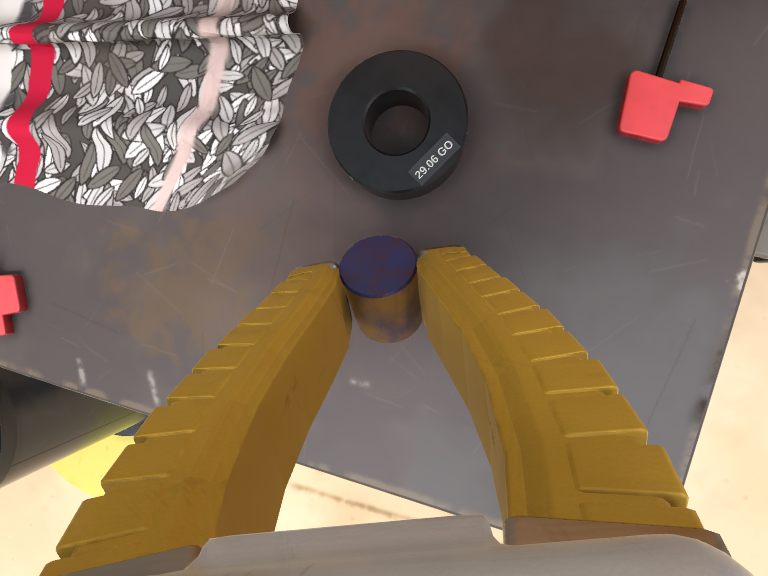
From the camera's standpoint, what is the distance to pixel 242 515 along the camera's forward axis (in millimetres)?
80

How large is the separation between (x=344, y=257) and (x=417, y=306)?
0.111 feet

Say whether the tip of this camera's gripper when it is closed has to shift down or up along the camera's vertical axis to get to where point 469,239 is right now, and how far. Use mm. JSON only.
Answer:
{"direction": "up", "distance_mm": 25}

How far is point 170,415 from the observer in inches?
3.58

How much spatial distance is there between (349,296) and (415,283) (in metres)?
0.025

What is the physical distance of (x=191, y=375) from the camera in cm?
10.4

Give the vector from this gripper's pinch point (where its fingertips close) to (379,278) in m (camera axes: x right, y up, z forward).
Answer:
(-0.001, 0.005, -0.013)

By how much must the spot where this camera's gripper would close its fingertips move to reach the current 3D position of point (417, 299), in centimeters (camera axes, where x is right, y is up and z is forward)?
(1.3, -0.3, -0.2)

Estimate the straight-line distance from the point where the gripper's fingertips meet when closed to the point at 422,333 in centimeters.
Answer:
5.7

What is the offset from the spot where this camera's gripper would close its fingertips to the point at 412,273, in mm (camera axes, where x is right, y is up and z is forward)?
(10, 7, -14)

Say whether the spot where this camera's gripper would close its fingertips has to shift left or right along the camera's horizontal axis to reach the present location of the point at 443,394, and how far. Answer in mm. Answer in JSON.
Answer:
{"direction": "right", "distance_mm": 30}

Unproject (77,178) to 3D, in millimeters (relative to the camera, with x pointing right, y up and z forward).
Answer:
(-170, 61, 243)

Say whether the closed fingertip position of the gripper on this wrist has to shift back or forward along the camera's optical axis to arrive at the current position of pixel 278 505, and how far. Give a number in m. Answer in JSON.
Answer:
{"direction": "back", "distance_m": 0.070}

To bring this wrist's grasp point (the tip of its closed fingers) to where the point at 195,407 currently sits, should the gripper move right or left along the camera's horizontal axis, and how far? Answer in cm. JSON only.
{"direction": "left", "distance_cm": 3.9}

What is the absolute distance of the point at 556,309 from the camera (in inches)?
8.19

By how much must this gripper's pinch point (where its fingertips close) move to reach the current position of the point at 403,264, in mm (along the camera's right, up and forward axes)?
(7, 10, -11)

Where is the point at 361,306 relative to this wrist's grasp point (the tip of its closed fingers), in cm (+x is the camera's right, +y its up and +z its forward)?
(-0.8, -0.5, -0.9)

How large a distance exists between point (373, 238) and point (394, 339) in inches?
1.64

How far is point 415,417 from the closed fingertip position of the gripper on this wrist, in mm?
83

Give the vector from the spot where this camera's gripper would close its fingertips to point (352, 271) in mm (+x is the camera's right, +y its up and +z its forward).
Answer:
(-11, 8, -10)
